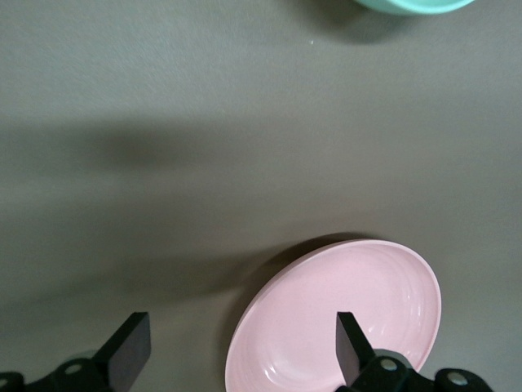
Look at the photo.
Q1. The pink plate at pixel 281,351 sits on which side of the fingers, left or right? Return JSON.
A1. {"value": "right"}

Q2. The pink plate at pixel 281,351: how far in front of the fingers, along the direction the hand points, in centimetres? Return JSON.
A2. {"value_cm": 9.5}

